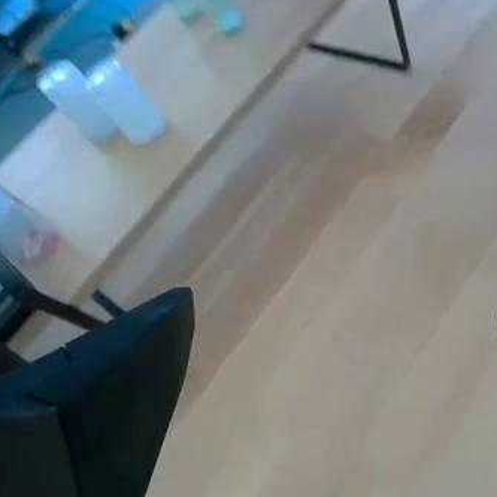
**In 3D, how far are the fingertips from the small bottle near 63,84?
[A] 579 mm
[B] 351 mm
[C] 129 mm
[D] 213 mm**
B

